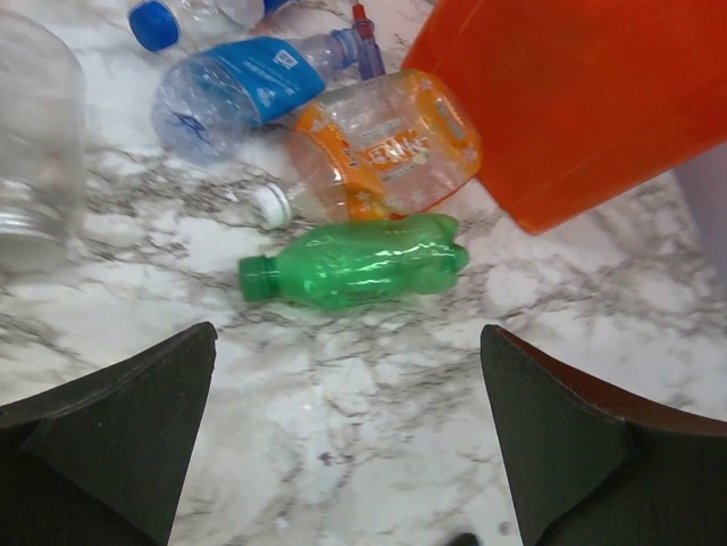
quick one: does the orange bin seen at (588, 96) move right or left to get to the green bottle? -> left
Taking the green bottle as the starting point, is the orange bin seen at (588, 96) up or down in the frame? -> up
Picture the gripper moving 400 mm forward the way it points: would its fingertips end up past the orange bin seen at (588, 96)? -> Yes
